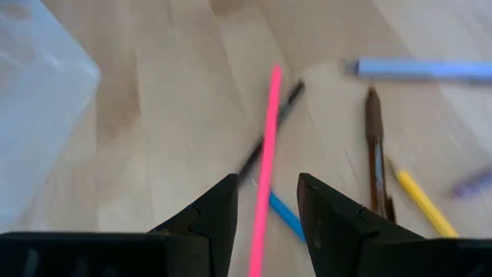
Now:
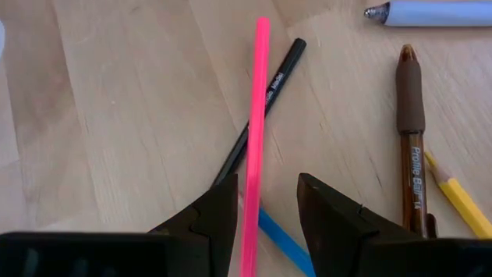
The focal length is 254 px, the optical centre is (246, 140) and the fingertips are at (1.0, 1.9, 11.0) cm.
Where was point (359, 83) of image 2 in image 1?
[340, 111]
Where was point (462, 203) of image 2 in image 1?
[410, 186]
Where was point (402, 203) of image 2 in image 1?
[370, 189]
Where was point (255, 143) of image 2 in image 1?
[267, 151]
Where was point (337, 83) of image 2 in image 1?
[326, 111]
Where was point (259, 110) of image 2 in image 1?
[271, 127]
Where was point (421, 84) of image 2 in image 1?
[381, 111]
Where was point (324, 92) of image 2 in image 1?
[317, 116]
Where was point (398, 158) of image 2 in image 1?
[367, 158]
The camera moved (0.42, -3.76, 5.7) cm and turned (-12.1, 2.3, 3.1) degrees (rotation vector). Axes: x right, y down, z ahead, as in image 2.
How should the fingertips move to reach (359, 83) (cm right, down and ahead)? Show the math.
Same point in image 1: (340, 111)
Lens distortion: small
With the camera's turn undone = (340, 111) rotated by (12.1, -2.3, -3.1) degrees = (330, 50)
Disparity in y = 50 - 83 = -33 px
Pixels from centre = 50 - 140 = -90 px
Depth = (focal length × move down - pixels from centre × move ahead) / disparity = (254 × (-3.76) - (-90) × 5.7) / (-33) = (-955.04 - (-513)) / (-33) = -442.04 / (-33) = 13.4 cm
Right of the camera = (x - centre x) × depth / focal length = (359 - 246) × 13.4 / 254 = 6.0 cm
Down from the camera = (y - centre y) × depth / focal length = (83 - 140) × 13.4 / 254 = -3.0 cm
Offset = (right, down, depth) - fingertips = (6.0, -3.0, 13.4) - (1.0, 1.9, 11.0) = (5.0, -4.9, 2.4) cm
Between the fingers? no
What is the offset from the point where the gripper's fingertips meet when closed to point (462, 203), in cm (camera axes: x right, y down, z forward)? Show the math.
Same point in image 1: (410, 186)
Lens distortion: small
With the camera's turn undone = (410, 186) rotated by (12.1, -2.3, -3.1) degrees = (395, 123)
Disparity in y = 123 - 203 = -80 px
Pixels from centre = 123 - 140 = -17 px
Depth = (focal length × move down - pixels from centre × move ahead) / disparity = (254 × (-3.76) - (-17) × 5.7) / (-80) = (-955.04 - (-96.9)) / (-80) = -858.14 / (-80) = 10.7 cm
Right of the camera ≈ 9.3 cm
Down from the camera ≈ 2.7 cm
Offset = (right, down, depth) - fingertips = (9.3, 2.7, 10.7) - (1.0, 1.9, 11.0) = (8.3, 0.8, -0.3) cm
Between the fingers? no
